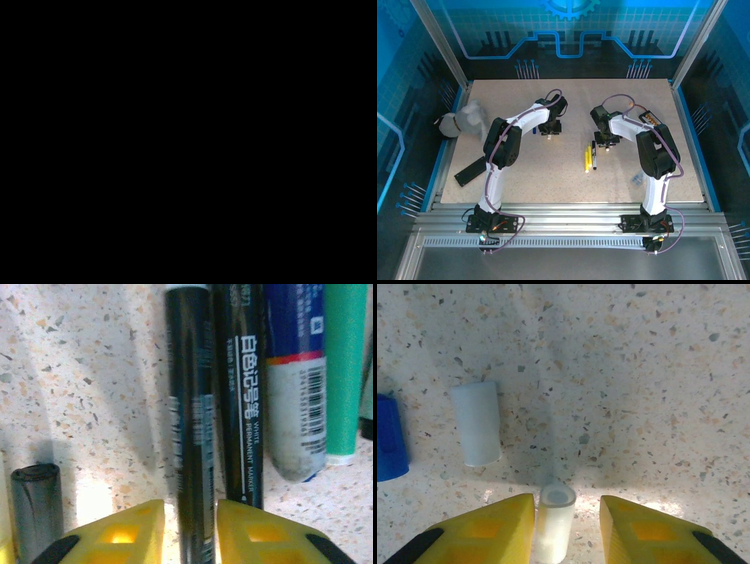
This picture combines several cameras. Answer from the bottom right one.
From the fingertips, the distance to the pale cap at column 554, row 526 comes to 0.5 inches.
